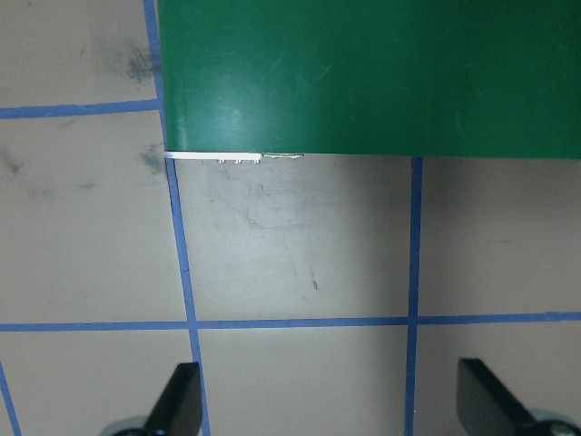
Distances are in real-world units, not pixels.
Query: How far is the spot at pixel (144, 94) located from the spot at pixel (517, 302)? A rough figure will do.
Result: 432 mm
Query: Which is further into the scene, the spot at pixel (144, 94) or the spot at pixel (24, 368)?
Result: the spot at pixel (24, 368)
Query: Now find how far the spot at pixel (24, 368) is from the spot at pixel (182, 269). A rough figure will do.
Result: 239 mm
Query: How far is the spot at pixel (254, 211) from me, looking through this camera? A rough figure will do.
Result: 427 mm
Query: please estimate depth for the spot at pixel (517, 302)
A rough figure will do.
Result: 440 mm
